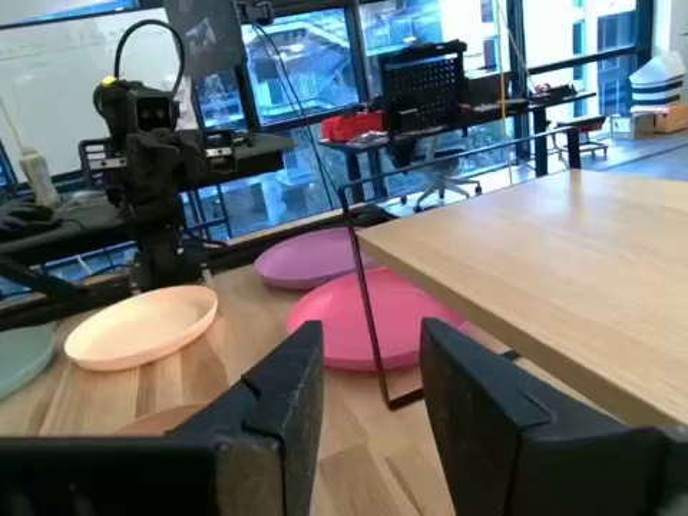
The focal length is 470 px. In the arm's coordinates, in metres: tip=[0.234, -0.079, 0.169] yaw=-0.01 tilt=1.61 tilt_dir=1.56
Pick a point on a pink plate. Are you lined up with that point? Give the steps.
Pink plate: pixel (331, 303)
Spot straight below the gripper: (398, 478)
Gap right in the picture: about -0.041 m
Gap up in the picture: about 0.412 m
Picture right, in the arm's axes = (cos(yaw), sin(yaw)) = (cos(-0.01), sin(-0.01)) = (1.000, -0.010)
Picture up, in the arm's axes = (-sin(yaw), cos(yaw)) = (0.010, 1.000)
Move = gap right * picture right + gap up * picture up = -0.041 * (1.000, -0.010) + 0.412 * (0.010, 1.000) = (-0.037, 0.412) m
Goal = tip + move = (0.234, -0.079) + (-0.037, 0.412) = (0.197, 0.333) m
Length of the move = sqrt((-0.037)^2 + 0.412^2) = 0.414 m
Lined up (within 0.02 m)? 0.414 >= 0.02, so no
